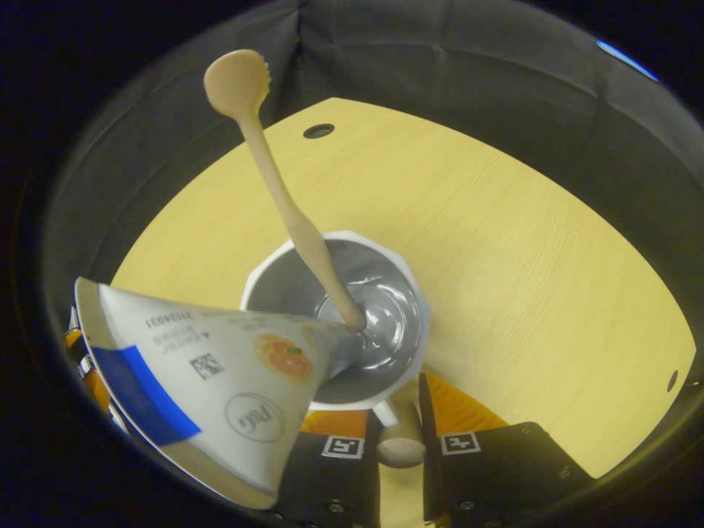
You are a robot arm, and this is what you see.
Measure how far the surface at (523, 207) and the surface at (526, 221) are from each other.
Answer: About 1.0 inches.
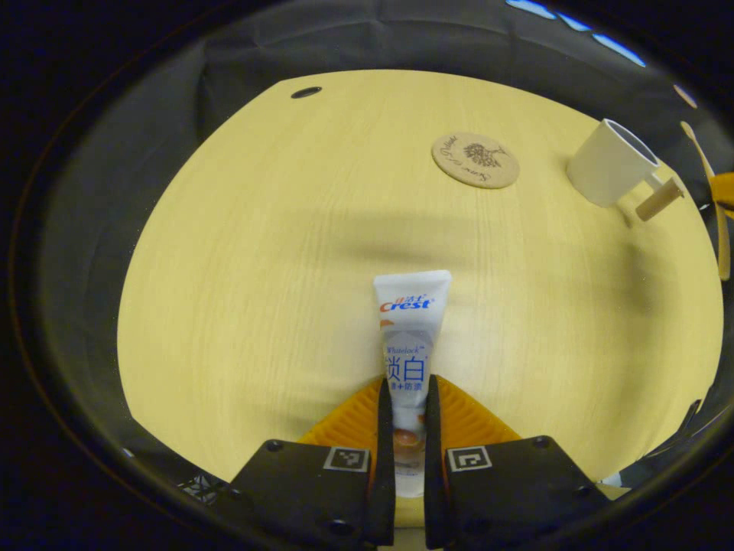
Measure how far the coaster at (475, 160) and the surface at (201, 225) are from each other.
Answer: About 11.3 inches.
